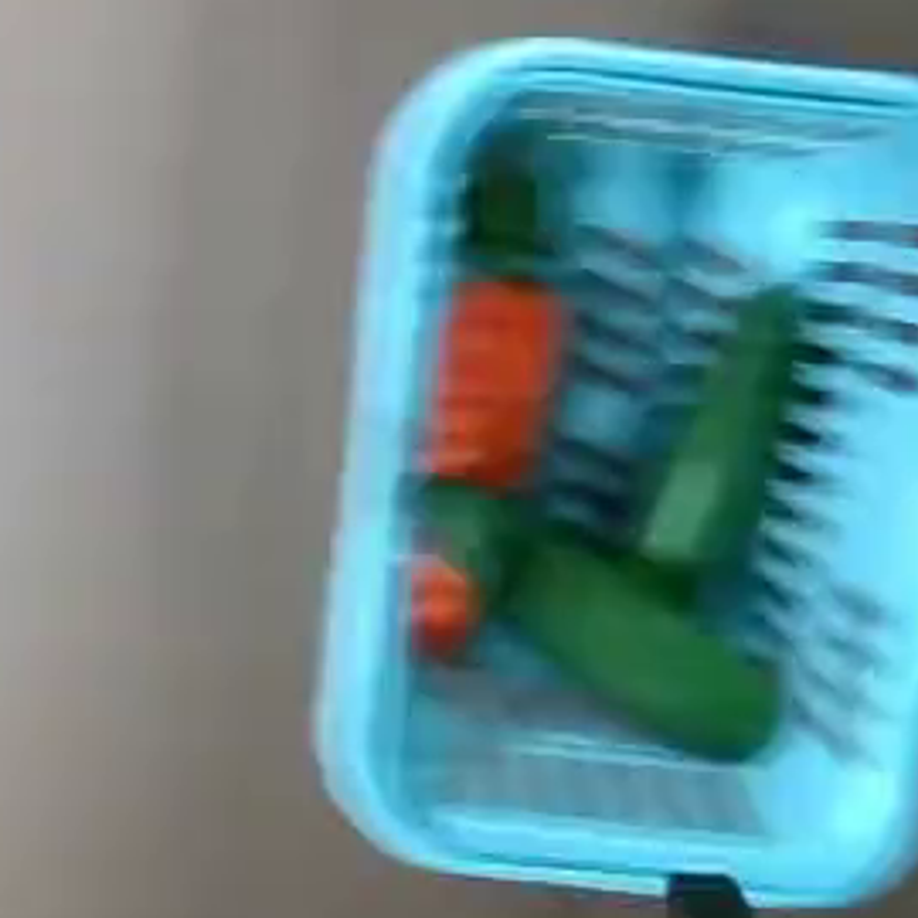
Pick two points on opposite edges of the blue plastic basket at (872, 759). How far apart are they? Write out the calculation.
Actual span ~ 27.2 cm
Opposite edges: (637, 892), (728, 61)
Span in the image = sqrt((728 - 637)**2 + (892 - 61)**2) = 836 px
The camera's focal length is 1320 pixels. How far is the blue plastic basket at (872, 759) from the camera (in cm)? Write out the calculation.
Distance = focal length * actual span / span in the image = 1320 * 27.2 / 836 = 42.9 cm
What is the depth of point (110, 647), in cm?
59.5
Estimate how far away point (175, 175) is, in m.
0.557
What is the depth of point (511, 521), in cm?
52.3
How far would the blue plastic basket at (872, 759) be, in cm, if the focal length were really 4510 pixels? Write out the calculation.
Distance = focal length * actual span / span in the image = 4510 * 27.2 / 836 = 146.7 cm
